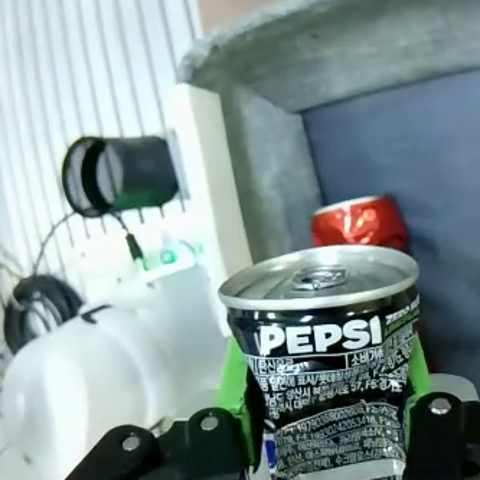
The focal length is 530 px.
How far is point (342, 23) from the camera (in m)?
0.277
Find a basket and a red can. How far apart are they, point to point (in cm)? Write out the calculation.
Basket: pixel (420, 41), depth ≈ 28.6 cm
Red can: pixel (358, 224), depth ≈ 28.6 cm
Offset across the image ≈ 11.3 cm
Depth offset = 28.6 − 28.6 = 0.0 cm
Total distance = √(offset across the image² + depth offset²) = √(11.3² + 0.0²) = 11.3 cm
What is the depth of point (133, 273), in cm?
51.5
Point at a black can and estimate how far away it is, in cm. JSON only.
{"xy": [327, 387], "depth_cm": 12.0}
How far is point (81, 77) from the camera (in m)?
0.587
